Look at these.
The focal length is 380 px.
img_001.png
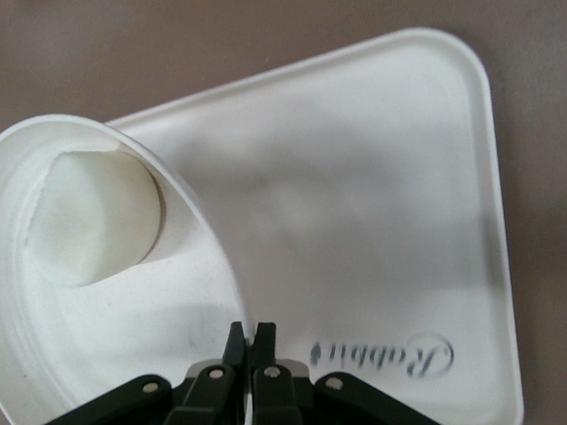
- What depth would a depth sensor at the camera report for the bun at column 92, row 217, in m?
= 0.162
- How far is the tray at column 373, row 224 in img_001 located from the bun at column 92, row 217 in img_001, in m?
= 0.144
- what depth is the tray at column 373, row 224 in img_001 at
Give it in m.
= 0.213
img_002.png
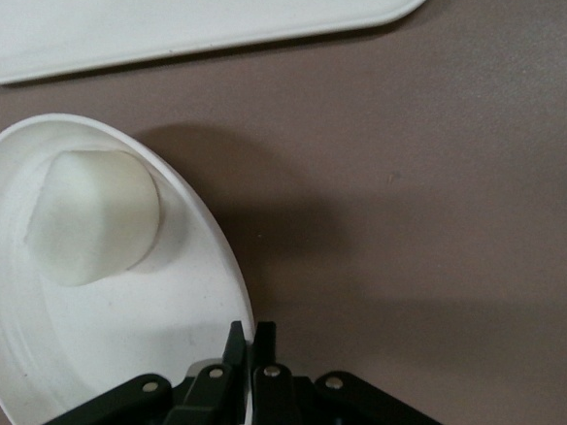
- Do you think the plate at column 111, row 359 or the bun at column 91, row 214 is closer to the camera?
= bun
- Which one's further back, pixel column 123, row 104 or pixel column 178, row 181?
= pixel column 123, row 104
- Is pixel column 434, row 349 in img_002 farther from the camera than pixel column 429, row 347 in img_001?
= No.
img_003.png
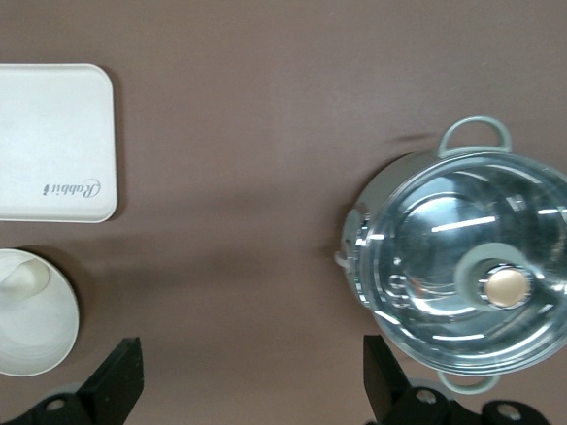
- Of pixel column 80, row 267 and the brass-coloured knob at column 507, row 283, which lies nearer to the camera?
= brass-coloured knob at column 507, row 283
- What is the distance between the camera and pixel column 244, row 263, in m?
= 0.546
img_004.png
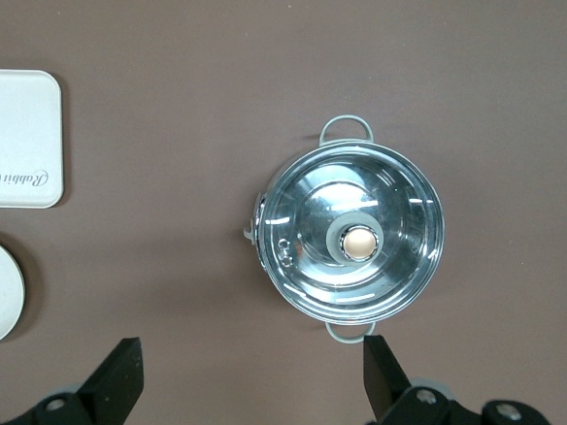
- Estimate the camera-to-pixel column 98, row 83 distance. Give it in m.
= 0.597
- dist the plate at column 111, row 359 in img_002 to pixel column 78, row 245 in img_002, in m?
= 0.092
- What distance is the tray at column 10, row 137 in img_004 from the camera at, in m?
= 0.599
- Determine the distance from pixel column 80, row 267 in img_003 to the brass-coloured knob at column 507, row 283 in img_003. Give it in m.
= 0.554
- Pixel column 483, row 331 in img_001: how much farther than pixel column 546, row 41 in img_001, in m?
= 0.035
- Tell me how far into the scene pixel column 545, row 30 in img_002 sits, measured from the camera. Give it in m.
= 0.151
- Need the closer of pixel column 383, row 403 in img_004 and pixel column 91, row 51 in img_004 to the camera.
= pixel column 383, row 403 in img_004
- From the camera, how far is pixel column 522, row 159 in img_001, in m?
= 0.180
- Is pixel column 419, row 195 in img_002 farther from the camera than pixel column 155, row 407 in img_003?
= No.
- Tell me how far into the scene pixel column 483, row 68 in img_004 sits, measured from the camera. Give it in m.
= 0.602
